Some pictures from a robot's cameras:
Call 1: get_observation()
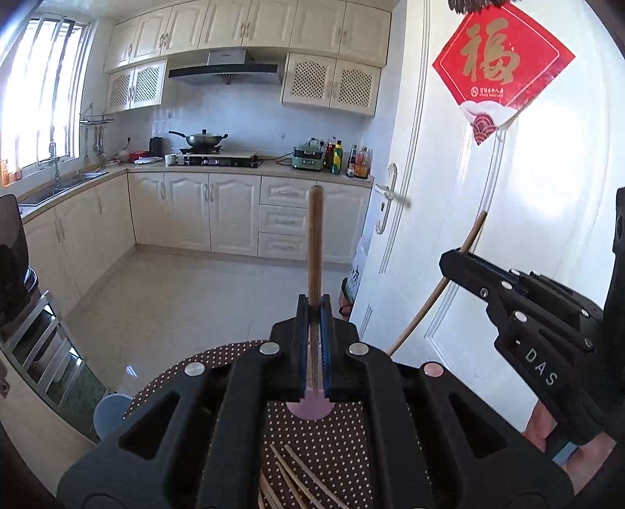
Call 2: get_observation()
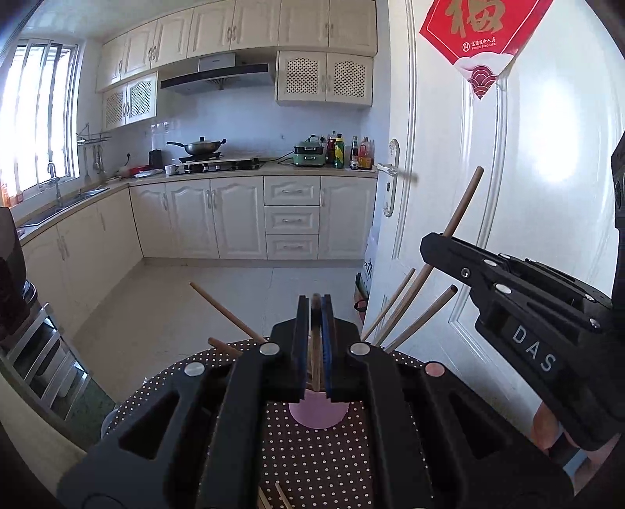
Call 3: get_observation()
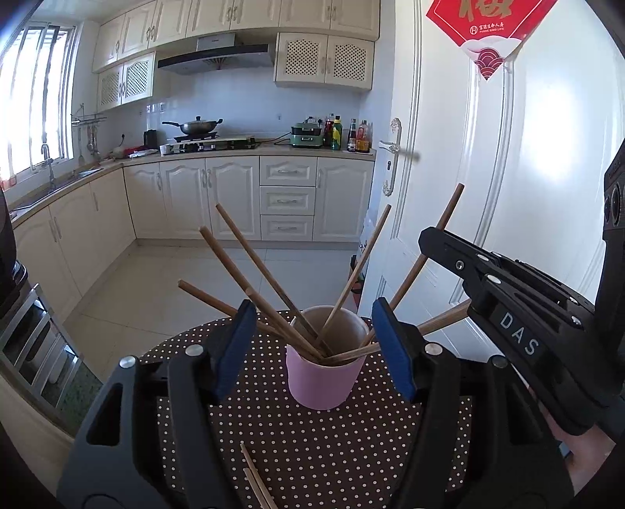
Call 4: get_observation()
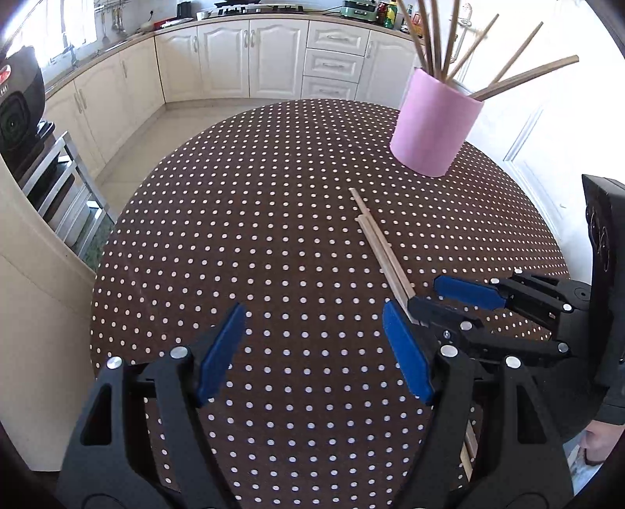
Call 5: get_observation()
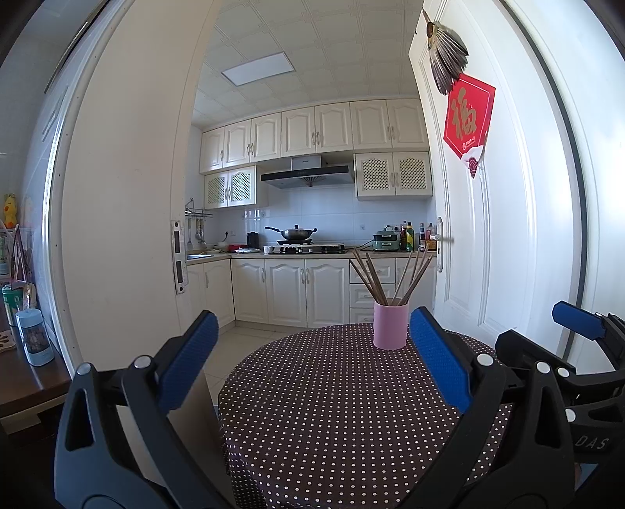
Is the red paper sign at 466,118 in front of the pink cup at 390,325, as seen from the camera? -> Nope
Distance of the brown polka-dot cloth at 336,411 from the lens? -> Approximately 1.0 feet
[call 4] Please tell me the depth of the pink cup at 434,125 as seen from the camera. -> Approximately 0.7 feet
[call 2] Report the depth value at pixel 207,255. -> Approximately 6.2 feet
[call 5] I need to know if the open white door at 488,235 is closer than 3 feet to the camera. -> Yep
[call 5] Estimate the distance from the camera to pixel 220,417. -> Approximately 0.9 feet
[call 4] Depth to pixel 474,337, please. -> Approximately 0.3 feet
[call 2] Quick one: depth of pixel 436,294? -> Approximately 1.8 feet
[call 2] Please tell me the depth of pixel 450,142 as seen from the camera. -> Approximately 1.5 feet
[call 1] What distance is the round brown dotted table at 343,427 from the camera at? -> Approximately 1.0 feet
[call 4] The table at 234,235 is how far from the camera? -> Approximately 0.6 feet
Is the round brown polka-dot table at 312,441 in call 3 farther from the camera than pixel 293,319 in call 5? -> Nope
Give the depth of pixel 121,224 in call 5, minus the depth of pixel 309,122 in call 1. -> -5.6 feet
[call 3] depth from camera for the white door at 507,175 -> Approximately 1.0 feet
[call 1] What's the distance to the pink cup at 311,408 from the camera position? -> Approximately 0.9 feet
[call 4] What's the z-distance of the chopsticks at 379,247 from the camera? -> Approximately 0.6 feet
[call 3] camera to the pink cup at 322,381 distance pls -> Approximately 0.6 feet
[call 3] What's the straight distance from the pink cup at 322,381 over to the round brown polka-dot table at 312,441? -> Approximately 0.3 feet
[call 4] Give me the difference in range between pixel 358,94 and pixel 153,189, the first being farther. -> Approximately 4.3 feet
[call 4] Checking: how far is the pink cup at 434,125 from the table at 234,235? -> Approximately 0.7 feet
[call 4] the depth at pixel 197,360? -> Approximately 0.2 feet
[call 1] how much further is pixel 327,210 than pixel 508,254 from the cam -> Approximately 4.8 feet
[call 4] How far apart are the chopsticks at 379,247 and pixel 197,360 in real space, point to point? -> Approximately 0.5 feet
